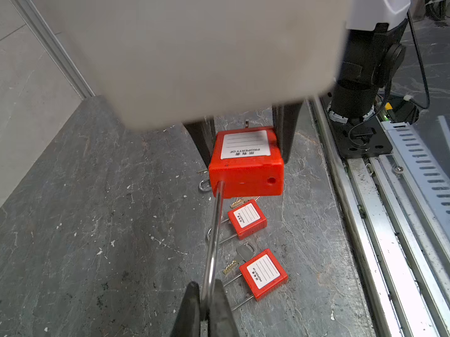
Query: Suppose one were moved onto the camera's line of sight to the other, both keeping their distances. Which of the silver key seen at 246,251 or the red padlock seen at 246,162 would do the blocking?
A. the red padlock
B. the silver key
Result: A. the red padlock
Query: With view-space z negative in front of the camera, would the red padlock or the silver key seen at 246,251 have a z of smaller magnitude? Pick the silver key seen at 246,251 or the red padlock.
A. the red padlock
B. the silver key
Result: A. the red padlock
